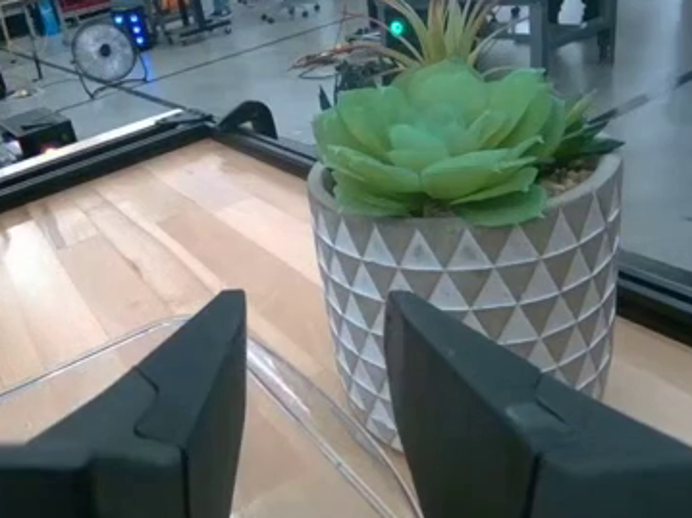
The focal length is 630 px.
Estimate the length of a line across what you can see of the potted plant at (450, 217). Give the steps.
True size ~ 11.4 cm
Opposite edges: (313, 217), (617, 217)
Size in pixels = 617 - 313 = 304 px
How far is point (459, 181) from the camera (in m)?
0.212
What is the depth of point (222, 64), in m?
3.906
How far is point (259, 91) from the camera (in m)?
3.184
